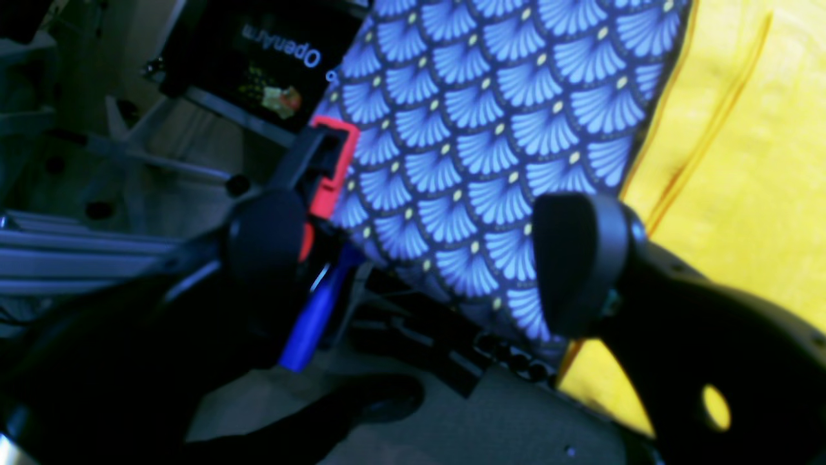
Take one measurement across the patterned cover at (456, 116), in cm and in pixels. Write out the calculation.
True span ≈ 16.4 cm
Edges: (340, 72), (622, 180)
Span in pixels = √((622 - 340)² + (180 - 72)²) = 302 px
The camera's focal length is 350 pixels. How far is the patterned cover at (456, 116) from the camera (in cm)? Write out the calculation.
Distance from the camera = focal length × true span / span in pixels = 350 × 16.4 / 302 = 19.0 cm
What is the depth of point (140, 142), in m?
1.267
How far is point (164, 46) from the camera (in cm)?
88.4
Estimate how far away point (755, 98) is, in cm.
14.4
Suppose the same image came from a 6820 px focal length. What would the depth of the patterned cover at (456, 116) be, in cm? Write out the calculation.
Distance from the camera = focal length × true span / span in pixels = 6820 × 16.4 / 302 = 370.4 cm
